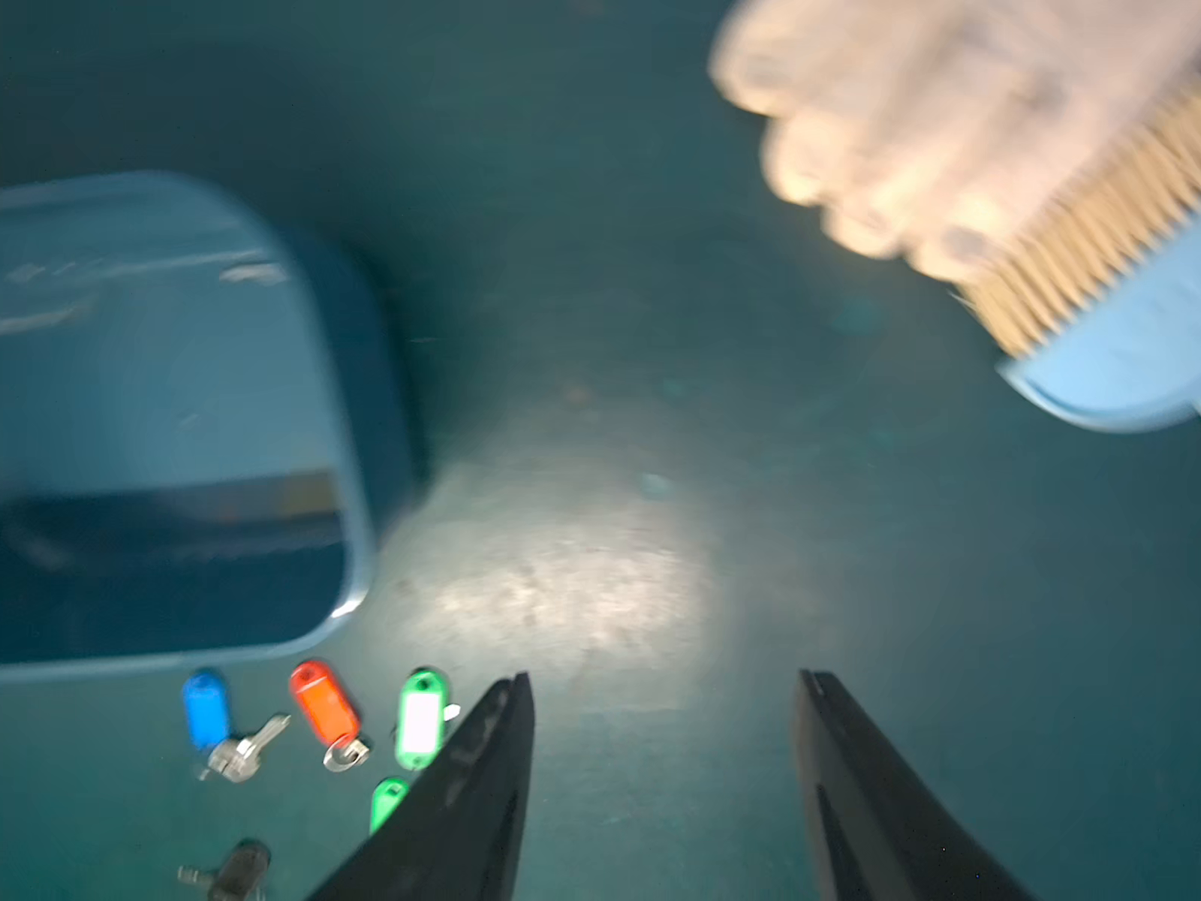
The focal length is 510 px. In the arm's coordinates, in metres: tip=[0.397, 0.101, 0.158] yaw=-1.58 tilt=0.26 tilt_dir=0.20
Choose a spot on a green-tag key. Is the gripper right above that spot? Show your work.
Green-tag key: at (423, 692)
Going straight down, the gripper lands at: (678, 479)
Error right in the picture ≈ -0.135 m
Error up in the picture ≈ -0.116 m
Picture right, in the arm's axes = (cos(yaw), sin(yaw)) = (cos(-1.58), sin(-1.58)) = (-0.009, -1.000)
Picture up, in the arm's axes = (-sin(yaw), cos(yaw)) = (1.000, -0.009)
Move = error right * picture right + error up * picture up = -0.135 * (-0.009, -1.000) + (-0.116) * (1.000, -0.009) = (-0.115, 0.136) m
Target = tip + move = (0.397, 0.101) + (-0.115, 0.136) = (0.282, 0.237) m
Distance to move = sqrt((-0.115)^2 + 0.136^2) = 0.178 m
Lined up (within 0.02 m)? 0.178 >= 0.02, so no
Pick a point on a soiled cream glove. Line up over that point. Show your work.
Soiled cream glove: at (944, 110)
Going straight down, the gripper lands at: (678, 479)
Error right in the picture ≈ 0.098 m
Error up in the picture ≈ 0.142 m
Picture right, in the arm's axes = (cos(yaw), sin(yaw)) = (cos(-1.58), sin(-1.58)) = (-0.009, -1.000)
Picture up, in the arm's axes = (-sin(yaw), cos(yaw)) = (1.000, -0.009)
Move = error right * picture right + error up * picture up = 0.098 * (-0.009, -1.000) + 0.142 * (1.000, -0.009) = (0.141, -0.099) m
Target = tip + move = (0.397, 0.101) + (0.141, -0.099) = (0.538, 0.002) m
Distance to move = sqrt(0.141^2 + (-0.099)^2) = 0.172 m
Lined up already (within 0.02 m)? 0.172 >= 0.02, so no
